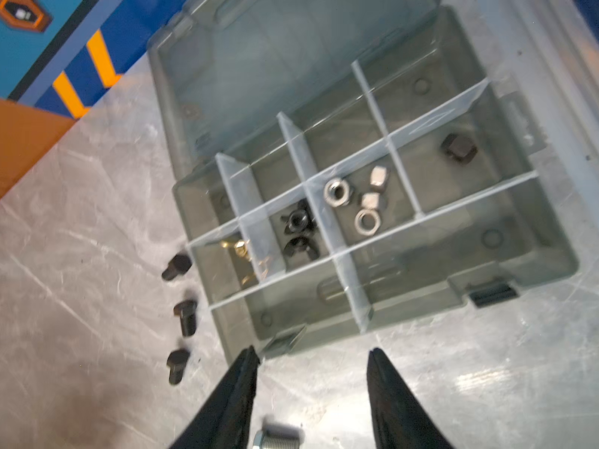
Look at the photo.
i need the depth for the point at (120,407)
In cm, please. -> I'd estimate 41.0 centimeters.
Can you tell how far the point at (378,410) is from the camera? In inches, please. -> Maybe 3.2 inches.
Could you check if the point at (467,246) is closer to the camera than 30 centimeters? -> yes
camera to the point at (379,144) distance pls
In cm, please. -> The depth is 19.4 centimeters.
